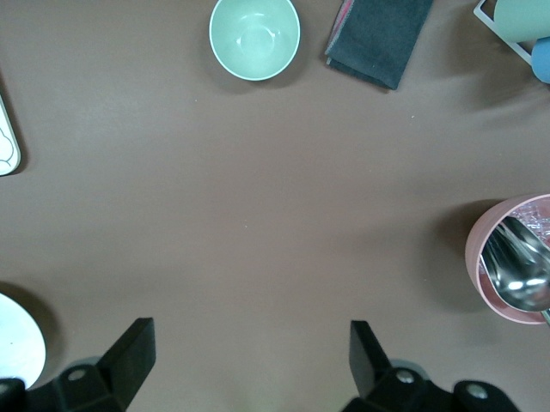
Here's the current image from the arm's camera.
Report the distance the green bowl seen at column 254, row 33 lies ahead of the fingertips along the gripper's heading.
~34.6 cm
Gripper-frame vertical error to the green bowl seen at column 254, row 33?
up 27.2 cm
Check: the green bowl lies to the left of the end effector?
yes
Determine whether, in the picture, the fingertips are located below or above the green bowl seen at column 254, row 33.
below
